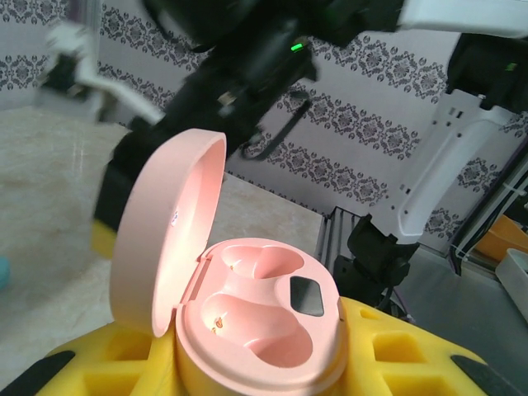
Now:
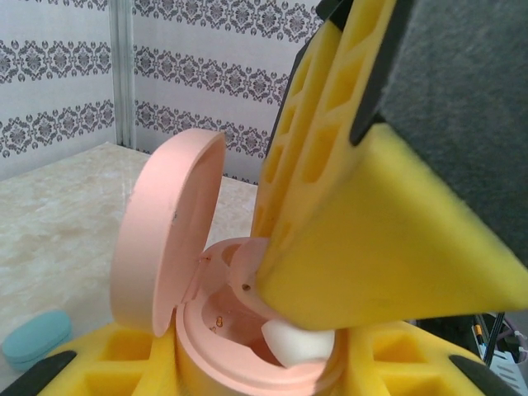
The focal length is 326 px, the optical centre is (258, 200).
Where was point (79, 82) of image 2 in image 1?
[38, 32]
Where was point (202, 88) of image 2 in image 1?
[169, 62]
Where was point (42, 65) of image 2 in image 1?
[0, 6]
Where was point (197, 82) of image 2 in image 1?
[165, 54]
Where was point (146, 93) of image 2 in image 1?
[110, 56]
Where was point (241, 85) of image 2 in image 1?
hidden
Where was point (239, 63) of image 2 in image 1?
hidden
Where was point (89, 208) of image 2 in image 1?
[37, 163]
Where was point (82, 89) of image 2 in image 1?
[41, 39]
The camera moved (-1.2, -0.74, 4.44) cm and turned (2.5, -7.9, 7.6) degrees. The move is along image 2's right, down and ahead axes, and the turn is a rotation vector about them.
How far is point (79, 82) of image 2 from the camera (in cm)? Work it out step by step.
Match in image 1: (38, 32)
Lens distortion: small
Corrected for the turn = (38, 32) rotated by (-2.5, 7.9, -7.6) degrees = (85, 87)
Parallax in x = 85 - 79 = 6 px, too small to triangulate
Depth by eye ~ 72.2 cm
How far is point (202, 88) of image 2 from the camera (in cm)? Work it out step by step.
Match in image 1: (169, 62)
Lens distortion: small
Corrected for the turn = (169, 62) rotated by (-2.5, 7.9, -7.6) degrees = (201, 92)
Parallax in y = 92 - 88 = 4 px, too small to triangulate
Depth by eye ~ 77.6 cm
